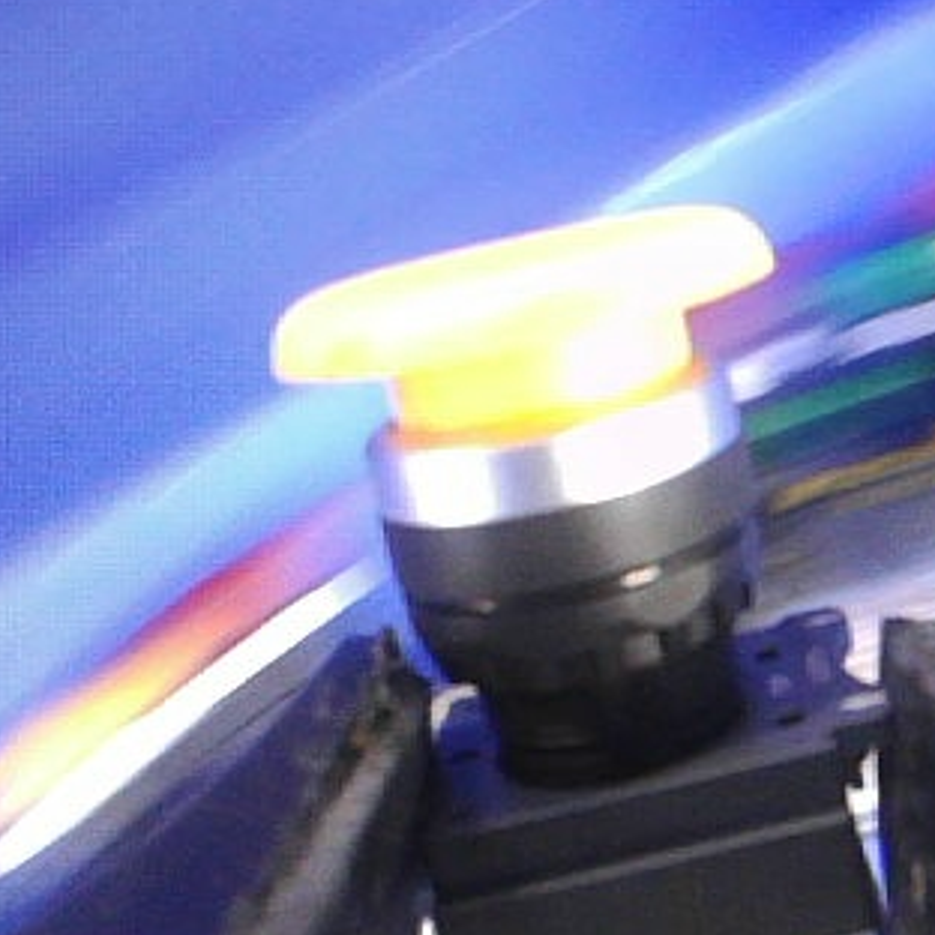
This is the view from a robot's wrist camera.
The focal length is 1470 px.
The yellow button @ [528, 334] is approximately 13 millimetres in width.
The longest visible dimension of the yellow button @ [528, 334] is 29 millimetres.
